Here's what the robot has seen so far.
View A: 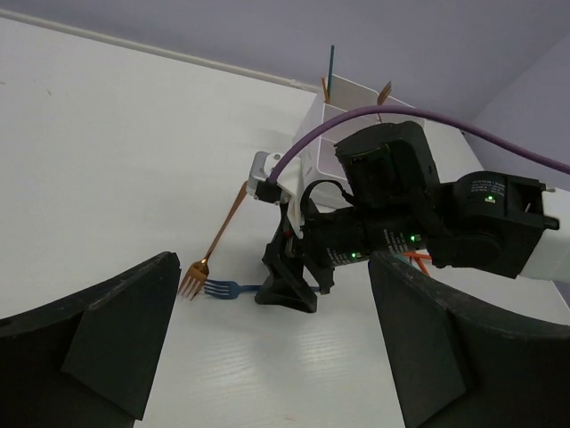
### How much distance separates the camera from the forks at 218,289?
around 0.417 m

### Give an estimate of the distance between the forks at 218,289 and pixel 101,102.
around 0.318 m

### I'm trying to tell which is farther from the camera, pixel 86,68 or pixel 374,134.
pixel 86,68

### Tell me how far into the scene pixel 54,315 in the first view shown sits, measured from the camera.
around 0.081 m

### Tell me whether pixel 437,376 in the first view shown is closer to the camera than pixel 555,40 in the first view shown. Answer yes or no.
yes

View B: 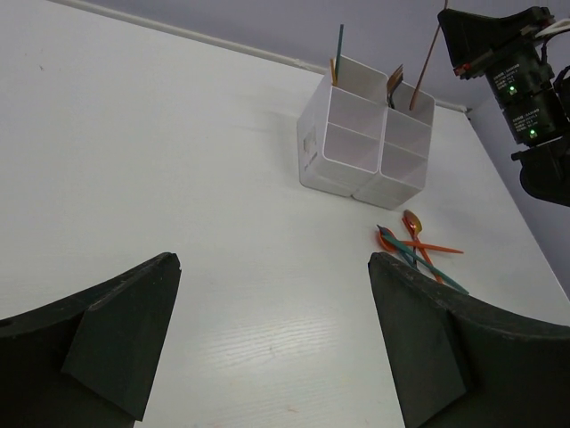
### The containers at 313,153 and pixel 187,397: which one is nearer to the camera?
pixel 187,397

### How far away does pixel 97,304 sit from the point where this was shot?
around 0.089 m

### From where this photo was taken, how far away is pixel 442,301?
around 0.088 m

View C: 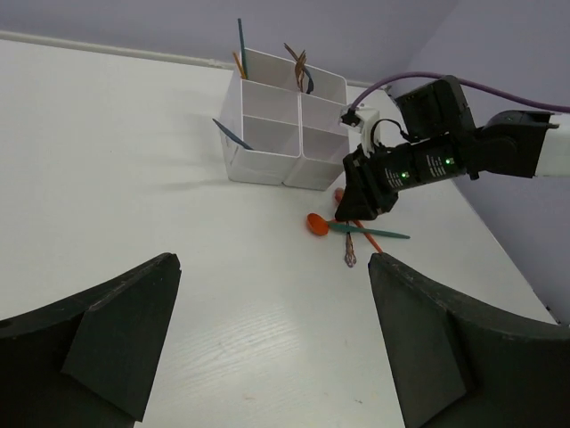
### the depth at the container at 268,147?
around 0.529 m

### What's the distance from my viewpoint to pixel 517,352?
around 0.053 m

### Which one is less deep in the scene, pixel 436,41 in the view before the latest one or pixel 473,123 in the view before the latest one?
pixel 436,41 in the view before the latest one

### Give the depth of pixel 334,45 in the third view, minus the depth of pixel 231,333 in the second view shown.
0.434 m

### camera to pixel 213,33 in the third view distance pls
around 0.670 m

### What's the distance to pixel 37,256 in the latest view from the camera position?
around 0.361 m

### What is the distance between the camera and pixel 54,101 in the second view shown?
around 0.421 m

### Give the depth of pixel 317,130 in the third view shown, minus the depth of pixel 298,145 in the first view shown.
0.245 m

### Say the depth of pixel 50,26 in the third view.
around 0.552 m

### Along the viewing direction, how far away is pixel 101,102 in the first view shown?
around 0.493 m

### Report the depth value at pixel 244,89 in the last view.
around 0.503 m

